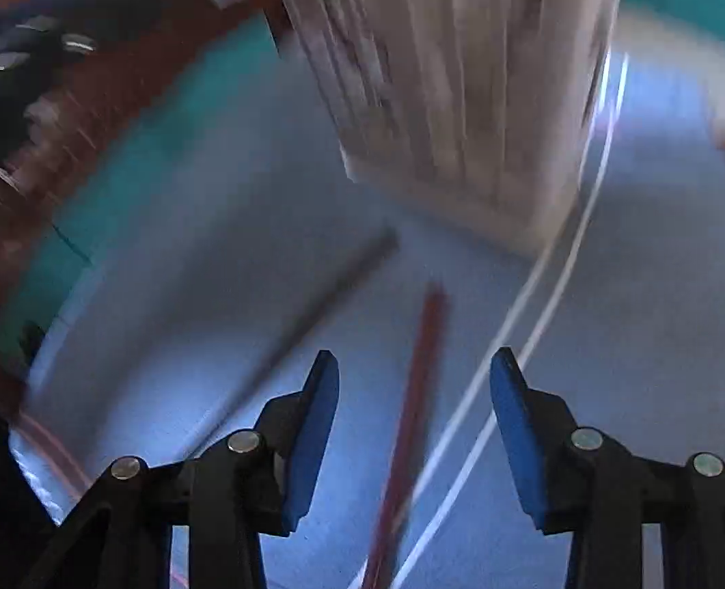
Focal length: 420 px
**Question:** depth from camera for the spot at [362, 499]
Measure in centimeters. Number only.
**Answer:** 15.8

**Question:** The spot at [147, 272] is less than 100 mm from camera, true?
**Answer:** No.

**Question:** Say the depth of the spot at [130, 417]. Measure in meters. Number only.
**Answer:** 0.195

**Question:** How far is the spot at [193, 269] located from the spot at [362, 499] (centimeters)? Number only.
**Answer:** 15.3

